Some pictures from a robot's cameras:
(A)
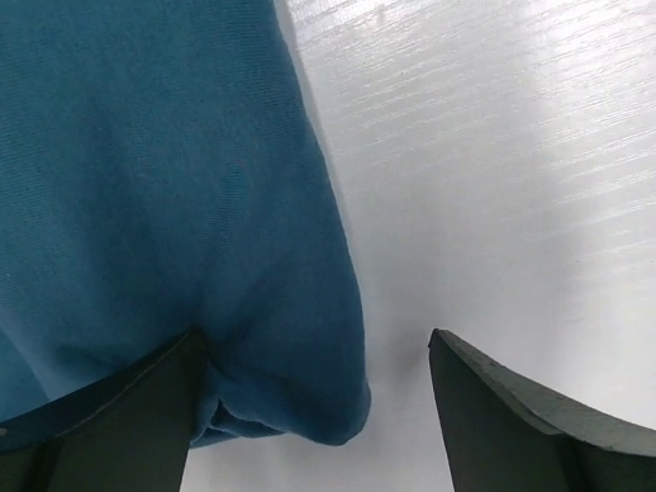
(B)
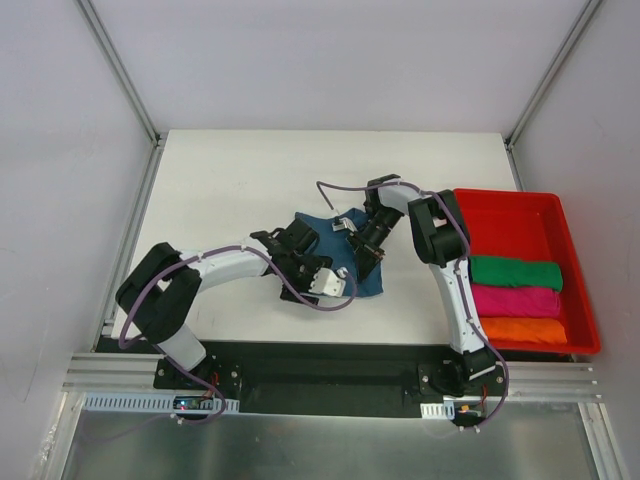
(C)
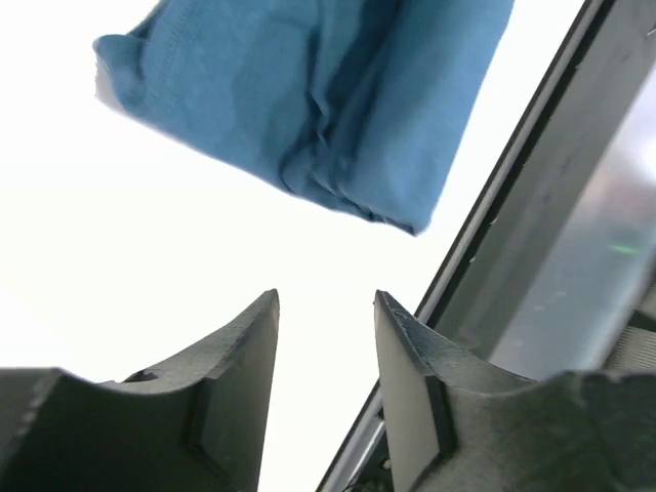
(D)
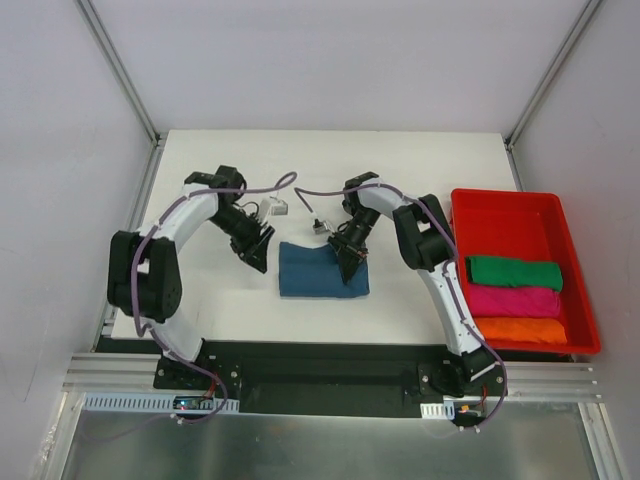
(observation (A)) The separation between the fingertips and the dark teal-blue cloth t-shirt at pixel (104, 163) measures 0.08 metres.
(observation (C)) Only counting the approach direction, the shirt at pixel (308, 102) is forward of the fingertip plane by 0.10 metres.
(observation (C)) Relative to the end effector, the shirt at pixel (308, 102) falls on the left.
